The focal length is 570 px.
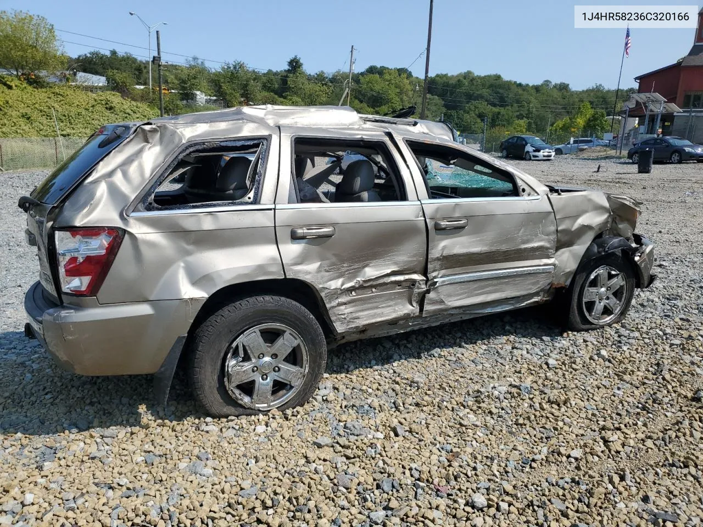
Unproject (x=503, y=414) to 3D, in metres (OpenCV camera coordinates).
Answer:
(0.98, 0.97, 3.66)

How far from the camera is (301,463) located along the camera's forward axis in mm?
3115

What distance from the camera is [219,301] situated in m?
3.38

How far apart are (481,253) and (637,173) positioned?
22.8 meters

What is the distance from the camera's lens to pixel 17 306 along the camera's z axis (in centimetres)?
552

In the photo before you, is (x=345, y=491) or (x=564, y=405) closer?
(x=345, y=491)

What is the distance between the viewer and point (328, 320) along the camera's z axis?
367cm

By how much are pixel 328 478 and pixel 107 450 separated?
1272 mm

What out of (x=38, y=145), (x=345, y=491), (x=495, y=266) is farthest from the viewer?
(x=38, y=145)

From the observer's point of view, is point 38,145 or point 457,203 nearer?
point 457,203

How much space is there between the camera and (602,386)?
4.05 metres

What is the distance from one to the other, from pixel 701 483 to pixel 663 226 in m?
8.82

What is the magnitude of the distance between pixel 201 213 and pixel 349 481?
1.66 m

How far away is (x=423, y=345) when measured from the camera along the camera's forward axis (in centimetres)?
468

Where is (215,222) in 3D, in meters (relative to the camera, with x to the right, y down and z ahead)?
(-0.77, -0.23, 3.20)

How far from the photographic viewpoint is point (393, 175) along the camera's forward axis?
3.97 metres

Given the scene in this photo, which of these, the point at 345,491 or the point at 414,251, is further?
the point at 414,251

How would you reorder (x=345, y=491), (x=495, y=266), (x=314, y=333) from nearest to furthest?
(x=345, y=491) → (x=314, y=333) → (x=495, y=266)

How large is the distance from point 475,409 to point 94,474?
2288 mm

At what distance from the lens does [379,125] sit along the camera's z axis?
13.5 feet

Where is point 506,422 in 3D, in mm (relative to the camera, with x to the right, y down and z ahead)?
(970, 1001, 3561)

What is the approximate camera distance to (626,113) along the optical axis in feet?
122

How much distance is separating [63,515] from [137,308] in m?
1.04
